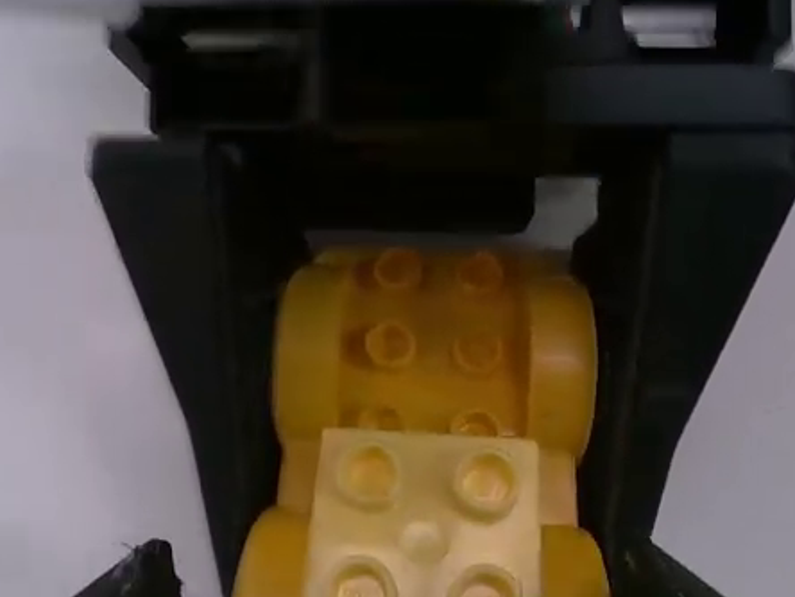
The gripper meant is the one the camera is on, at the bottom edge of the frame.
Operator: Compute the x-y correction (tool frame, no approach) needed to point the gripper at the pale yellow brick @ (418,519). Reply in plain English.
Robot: Shift it 0.1 in right and 0.3 in up.
